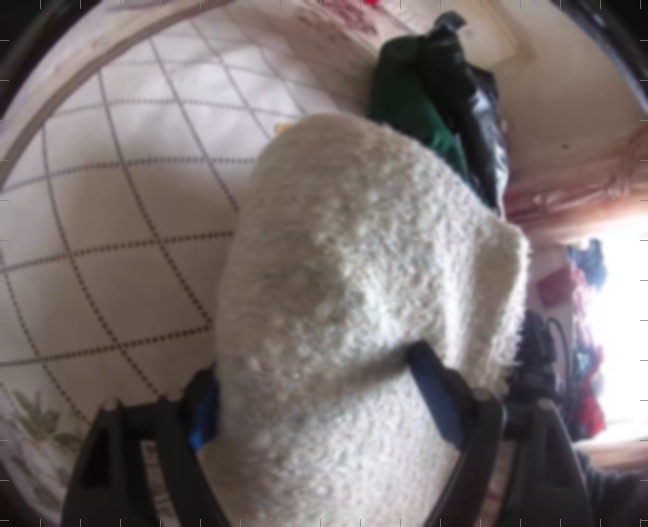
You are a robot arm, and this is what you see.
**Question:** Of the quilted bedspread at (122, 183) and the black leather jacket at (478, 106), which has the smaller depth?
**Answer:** the quilted bedspread

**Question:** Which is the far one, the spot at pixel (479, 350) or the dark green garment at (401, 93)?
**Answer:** the dark green garment at (401, 93)

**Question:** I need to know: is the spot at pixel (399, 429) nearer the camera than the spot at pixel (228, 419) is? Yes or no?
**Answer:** no

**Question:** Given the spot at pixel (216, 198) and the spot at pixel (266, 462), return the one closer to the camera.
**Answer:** the spot at pixel (266, 462)

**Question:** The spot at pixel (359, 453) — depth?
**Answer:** roughly 8.8 cm

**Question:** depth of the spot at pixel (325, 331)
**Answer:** roughly 8.1 cm

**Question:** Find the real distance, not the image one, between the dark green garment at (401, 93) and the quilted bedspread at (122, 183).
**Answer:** roughly 27.5 cm

